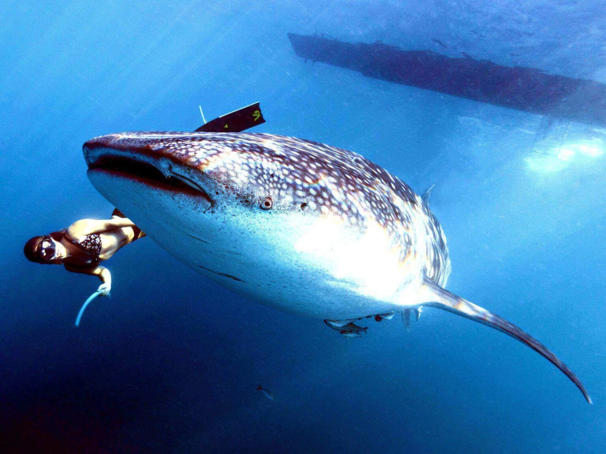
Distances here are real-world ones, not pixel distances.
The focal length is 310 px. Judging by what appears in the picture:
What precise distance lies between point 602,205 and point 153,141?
48070mm

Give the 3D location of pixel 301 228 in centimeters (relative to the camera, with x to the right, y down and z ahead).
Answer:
(-1, 1, 141)

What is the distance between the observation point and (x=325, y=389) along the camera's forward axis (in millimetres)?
8852

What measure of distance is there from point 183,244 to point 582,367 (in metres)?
49.5

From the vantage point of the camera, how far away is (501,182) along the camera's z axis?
37719mm

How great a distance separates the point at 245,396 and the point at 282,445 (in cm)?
141

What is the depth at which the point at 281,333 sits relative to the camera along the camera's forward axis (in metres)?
8.75

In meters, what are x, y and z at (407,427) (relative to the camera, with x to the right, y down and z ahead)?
(3.16, 6.05, 9.34)

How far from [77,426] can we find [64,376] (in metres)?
1.24

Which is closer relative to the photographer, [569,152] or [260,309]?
[260,309]

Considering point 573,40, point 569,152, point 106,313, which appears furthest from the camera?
point 569,152

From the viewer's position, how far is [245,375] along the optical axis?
314 inches

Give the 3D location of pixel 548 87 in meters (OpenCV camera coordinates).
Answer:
(10.64, -6.07, 13.43)

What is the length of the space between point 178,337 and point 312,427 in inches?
165

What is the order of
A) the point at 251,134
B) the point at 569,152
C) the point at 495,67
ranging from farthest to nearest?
the point at 569,152 → the point at 495,67 → the point at 251,134

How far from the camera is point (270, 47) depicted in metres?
32.7

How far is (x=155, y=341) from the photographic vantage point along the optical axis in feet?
25.9

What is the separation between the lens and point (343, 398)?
8781mm

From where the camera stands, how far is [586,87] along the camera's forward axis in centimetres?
1263

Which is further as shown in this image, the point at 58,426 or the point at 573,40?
the point at 573,40

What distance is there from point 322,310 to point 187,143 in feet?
4.92

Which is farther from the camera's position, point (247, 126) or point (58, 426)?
point (58, 426)

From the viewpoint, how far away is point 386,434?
871 cm
